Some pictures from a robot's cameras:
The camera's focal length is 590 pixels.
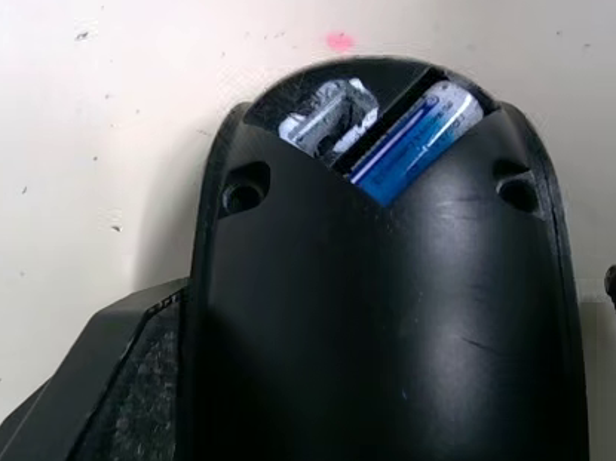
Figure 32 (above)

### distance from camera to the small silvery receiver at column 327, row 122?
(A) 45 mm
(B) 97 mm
(B) 97 mm

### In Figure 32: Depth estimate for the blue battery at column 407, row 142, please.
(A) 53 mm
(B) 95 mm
(B) 95 mm

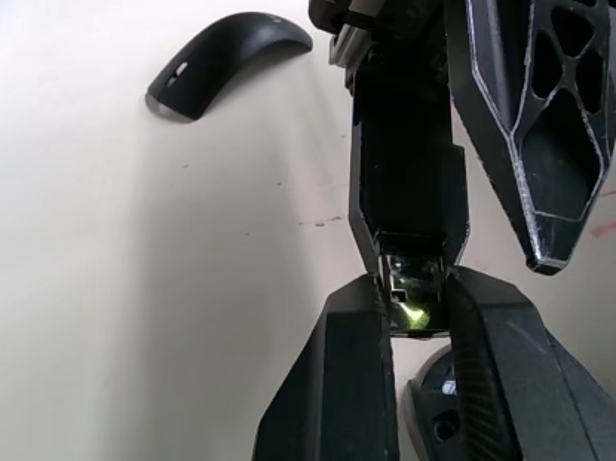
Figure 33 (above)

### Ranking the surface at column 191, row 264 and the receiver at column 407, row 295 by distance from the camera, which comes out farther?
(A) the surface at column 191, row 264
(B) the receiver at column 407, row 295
(A) the surface at column 191, row 264

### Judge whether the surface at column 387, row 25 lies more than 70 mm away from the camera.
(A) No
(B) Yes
(B) Yes

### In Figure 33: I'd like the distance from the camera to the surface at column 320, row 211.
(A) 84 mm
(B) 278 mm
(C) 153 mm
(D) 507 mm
(B) 278 mm

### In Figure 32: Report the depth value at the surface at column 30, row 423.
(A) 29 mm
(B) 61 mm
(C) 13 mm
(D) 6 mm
(B) 61 mm

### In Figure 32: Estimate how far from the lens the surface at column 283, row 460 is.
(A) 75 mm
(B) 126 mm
(A) 75 mm

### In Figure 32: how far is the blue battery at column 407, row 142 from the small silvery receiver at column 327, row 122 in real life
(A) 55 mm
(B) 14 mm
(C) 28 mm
(B) 14 mm

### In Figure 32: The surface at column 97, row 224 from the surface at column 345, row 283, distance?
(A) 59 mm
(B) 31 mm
(A) 59 mm

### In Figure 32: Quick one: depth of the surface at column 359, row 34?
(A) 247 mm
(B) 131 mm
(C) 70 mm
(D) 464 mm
(B) 131 mm

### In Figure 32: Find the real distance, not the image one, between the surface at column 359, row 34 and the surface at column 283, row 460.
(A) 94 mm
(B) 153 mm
(A) 94 mm

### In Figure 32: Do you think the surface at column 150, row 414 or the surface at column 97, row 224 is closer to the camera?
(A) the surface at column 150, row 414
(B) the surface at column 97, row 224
(A) the surface at column 150, row 414

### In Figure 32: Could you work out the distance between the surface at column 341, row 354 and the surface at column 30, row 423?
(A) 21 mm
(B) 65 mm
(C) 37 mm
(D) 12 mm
(C) 37 mm

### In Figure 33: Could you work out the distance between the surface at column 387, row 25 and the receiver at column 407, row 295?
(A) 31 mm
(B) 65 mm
(B) 65 mm

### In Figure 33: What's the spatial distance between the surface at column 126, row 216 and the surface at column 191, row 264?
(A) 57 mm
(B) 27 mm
(A) 57 mm

